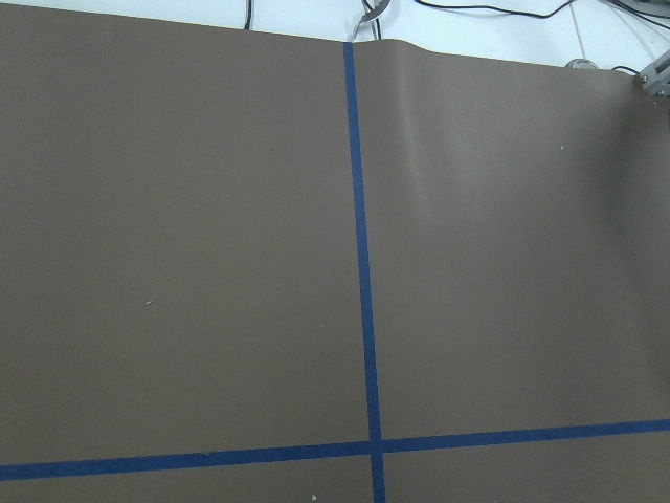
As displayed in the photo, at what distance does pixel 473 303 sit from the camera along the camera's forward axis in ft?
1.49

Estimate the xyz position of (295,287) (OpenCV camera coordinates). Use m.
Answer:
(-0.034, 0.030, 0.421)

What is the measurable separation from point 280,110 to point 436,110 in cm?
16.5

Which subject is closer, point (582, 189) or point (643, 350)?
point (643, 350)

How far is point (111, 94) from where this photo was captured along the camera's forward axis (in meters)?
0.44

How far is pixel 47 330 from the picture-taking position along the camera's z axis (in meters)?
0.37

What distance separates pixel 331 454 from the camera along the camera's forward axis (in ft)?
1.27

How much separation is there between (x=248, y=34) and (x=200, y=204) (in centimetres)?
19.3

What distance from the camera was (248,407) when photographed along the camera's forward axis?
1.257 feet

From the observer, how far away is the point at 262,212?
0.44 m

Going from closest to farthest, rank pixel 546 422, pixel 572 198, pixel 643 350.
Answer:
pixel 546 422 < pixel 643 350 < pixel 572 198

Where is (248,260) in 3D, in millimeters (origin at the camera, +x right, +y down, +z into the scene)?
(-75, 6, 419)

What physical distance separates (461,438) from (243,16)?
55.8cm

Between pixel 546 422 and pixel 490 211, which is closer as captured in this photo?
pixel 546 422

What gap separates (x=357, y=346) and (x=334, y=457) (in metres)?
0.09

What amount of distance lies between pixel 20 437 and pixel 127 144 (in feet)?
0.81

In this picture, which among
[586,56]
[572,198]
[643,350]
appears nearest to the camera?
[643,350]

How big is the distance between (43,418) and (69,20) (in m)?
0.35

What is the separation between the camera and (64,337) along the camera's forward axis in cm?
37.0

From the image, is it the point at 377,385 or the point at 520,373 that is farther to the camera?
the point at 520,373

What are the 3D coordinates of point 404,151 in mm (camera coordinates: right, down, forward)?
(70, -102, 488)

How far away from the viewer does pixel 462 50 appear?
0.69 metres

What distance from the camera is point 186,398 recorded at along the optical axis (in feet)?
1.23
